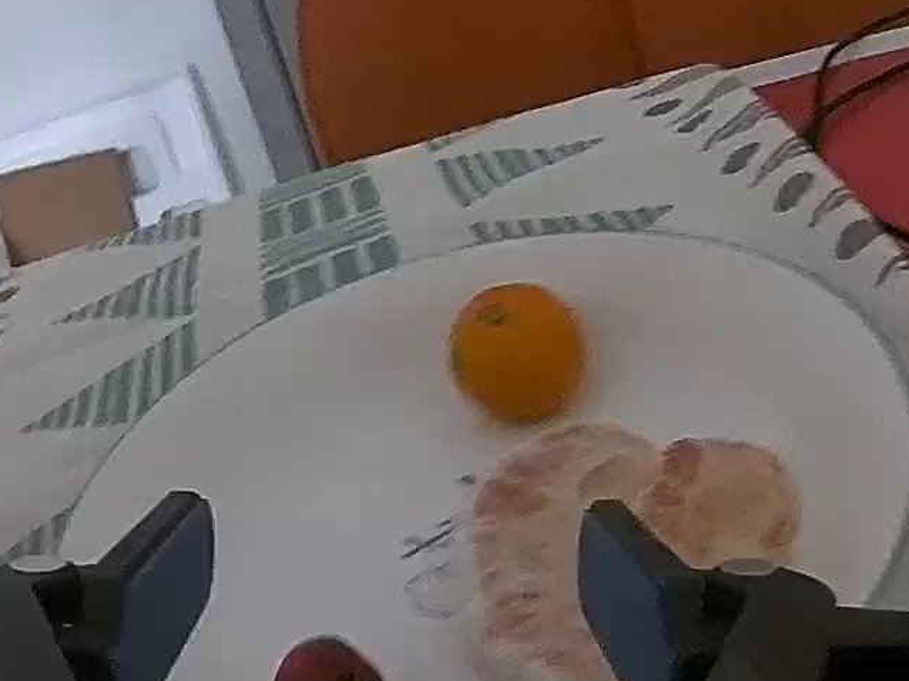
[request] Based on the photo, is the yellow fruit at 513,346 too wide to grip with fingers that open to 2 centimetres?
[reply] Yes
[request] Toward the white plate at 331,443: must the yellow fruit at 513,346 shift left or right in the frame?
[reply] Left
